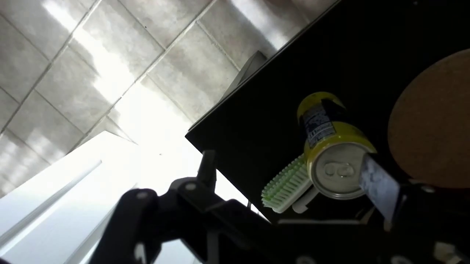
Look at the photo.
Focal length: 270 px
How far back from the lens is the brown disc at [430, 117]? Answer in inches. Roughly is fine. approximately 13 in
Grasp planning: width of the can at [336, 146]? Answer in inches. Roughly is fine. approximately 2 in
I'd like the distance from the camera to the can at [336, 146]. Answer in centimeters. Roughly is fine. approximately 21 cm
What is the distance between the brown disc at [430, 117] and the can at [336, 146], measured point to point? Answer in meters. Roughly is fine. approximately 0.19 m
